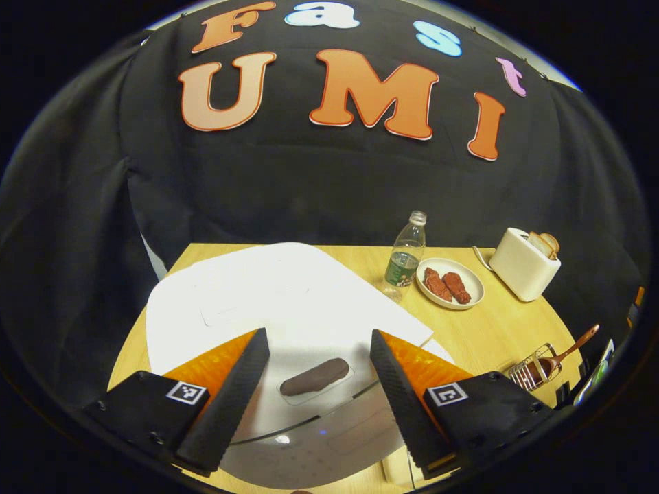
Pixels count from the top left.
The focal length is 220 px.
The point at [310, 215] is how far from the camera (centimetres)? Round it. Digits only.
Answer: 66
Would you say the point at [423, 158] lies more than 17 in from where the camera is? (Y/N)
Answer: Y
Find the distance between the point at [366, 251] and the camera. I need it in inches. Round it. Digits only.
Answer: 25
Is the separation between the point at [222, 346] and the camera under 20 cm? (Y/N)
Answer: Y
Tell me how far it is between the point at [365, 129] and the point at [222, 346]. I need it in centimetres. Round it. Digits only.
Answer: 61
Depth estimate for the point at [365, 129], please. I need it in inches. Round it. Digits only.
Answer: 20
